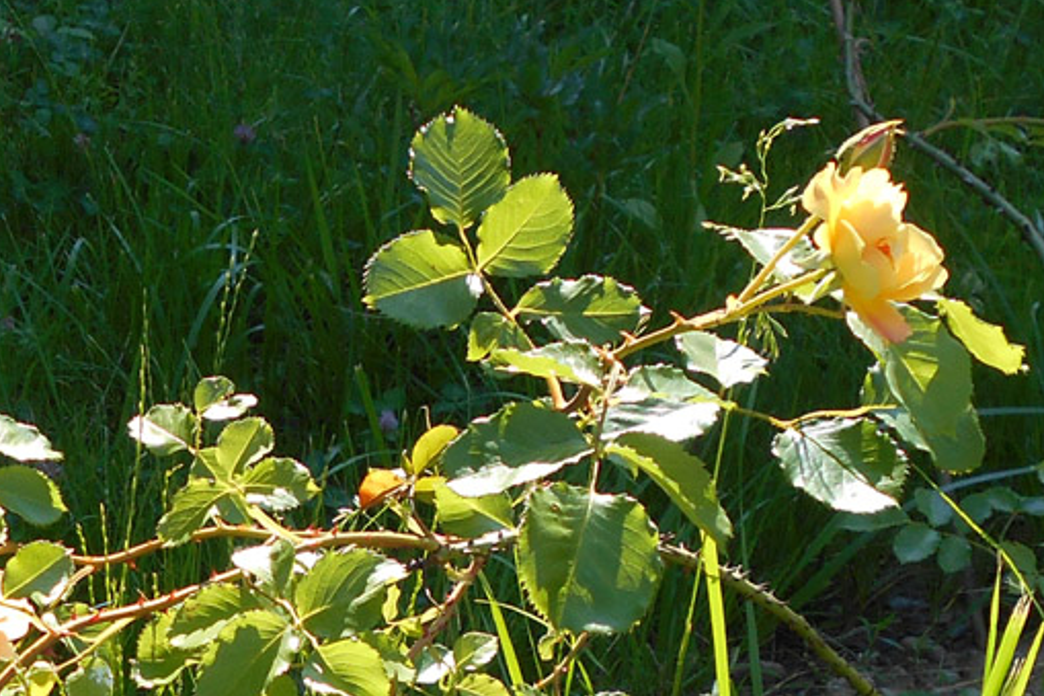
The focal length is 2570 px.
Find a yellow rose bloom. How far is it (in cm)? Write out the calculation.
Position in the image: (872, 245)
Edge pixels: (831, 163), (909, 333)
Size in pixels = √((909 - 831)² + (333 - 163)²) = 187 px
Actual size ≈ 6.4 cm
Distance = focal length · actual size / size in pixels = 2570 · 6.4 / 187 = 88.0 cm
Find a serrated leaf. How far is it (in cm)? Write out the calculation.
Position in the image: (930, 389)
Edge pixels: (901, 311), (971, 469)
Size in pixels = √((971 - 901)² + (469 - 311)²) = 173 px
Actual size ≈ 6.0 cm
Distance = focal length · actual size / size in pixels = 2570 · 6.0 / 173 = 89.1 cm
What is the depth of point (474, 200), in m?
0.945
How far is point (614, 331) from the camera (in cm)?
92.1
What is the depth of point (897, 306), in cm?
91.4
